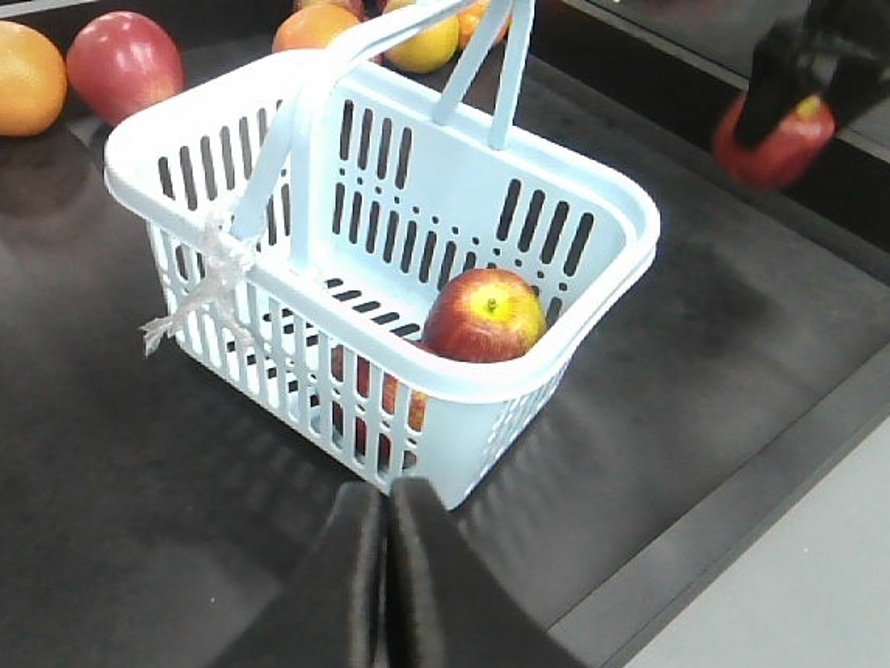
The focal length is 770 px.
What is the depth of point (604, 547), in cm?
43.4
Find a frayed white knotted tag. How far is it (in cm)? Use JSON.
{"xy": [225, 264], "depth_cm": 34.8}
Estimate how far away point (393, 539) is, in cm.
9.7
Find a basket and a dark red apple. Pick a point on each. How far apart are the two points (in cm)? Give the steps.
Basket: at (312, 190), depth ≈ 32.1 cm
Dark red apple: at (778, 162), depth ≈ 55.0 cm
Difference in the image plane ≈ 32.3 cm
Depth difference = 55.0 - 32.1 = 22.9 cm
Total distance = √(difference in the image plane² + depth difference²) = √(32.3² + 22.9²) = 39.6 cm
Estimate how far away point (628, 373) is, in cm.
52.9
